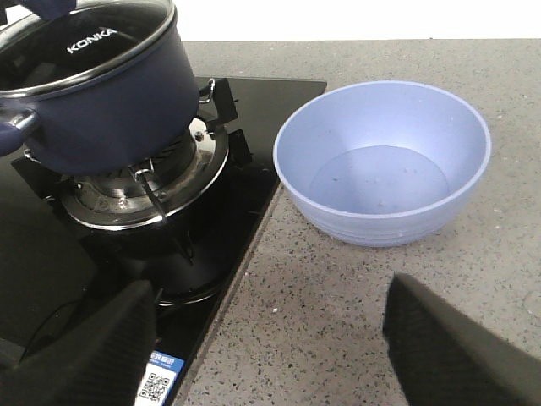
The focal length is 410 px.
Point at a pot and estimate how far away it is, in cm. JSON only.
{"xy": [98, 86], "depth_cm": 29.2}
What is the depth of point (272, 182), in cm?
39.1
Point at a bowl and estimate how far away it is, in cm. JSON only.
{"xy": [380, 161], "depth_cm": 36.7}
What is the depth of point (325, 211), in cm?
26.2
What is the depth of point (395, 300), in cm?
10.9
